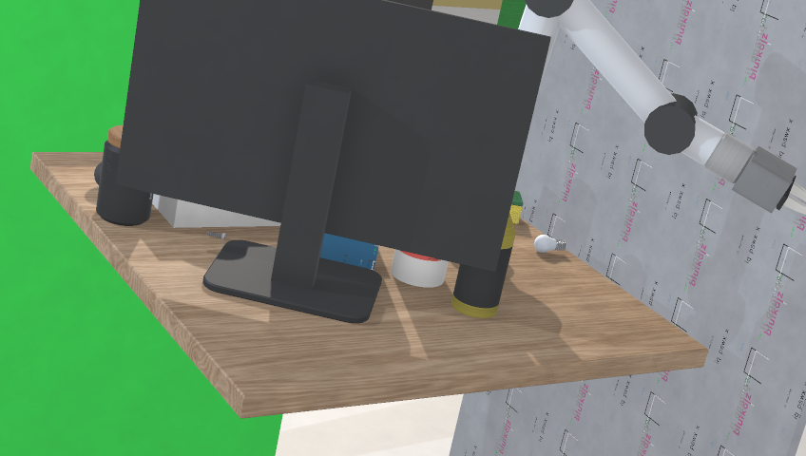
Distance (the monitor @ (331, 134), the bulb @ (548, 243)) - 0.51 metres
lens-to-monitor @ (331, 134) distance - 1.85 metres
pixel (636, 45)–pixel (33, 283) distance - 1.15 metres
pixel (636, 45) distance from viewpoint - 2.46 metres
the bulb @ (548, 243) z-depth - 2.23 metres
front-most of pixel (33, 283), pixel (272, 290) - pixel (272, 290)
